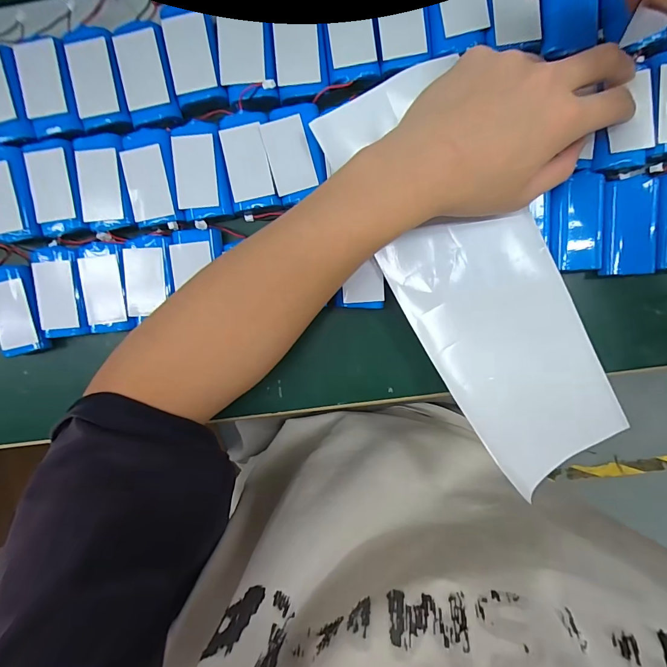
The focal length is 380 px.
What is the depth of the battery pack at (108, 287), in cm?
29.0
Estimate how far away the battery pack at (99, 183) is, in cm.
28.0
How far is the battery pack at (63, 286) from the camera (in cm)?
29.1
